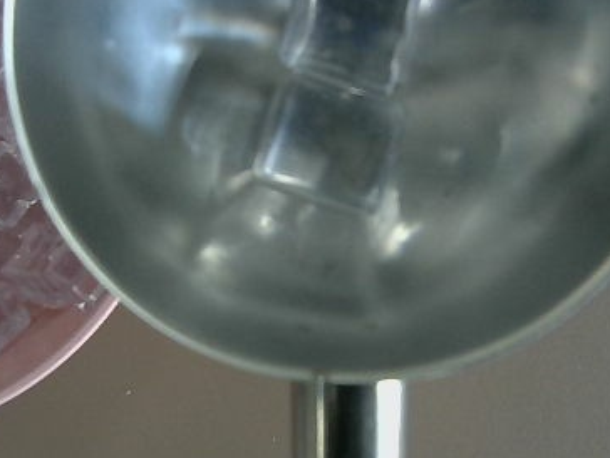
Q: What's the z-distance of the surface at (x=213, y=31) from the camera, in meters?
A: I'd say 0.120 meters.
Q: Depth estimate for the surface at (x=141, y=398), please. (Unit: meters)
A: Roughly 0.317 meters from the viewpoint.
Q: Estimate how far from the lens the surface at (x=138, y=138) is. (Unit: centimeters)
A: Estimated at 11.5 centimeters.
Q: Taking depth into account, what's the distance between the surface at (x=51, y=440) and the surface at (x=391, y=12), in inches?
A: approx 10.3 inches
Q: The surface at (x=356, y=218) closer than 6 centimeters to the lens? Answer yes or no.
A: no
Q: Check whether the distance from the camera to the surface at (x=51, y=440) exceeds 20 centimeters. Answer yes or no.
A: yes
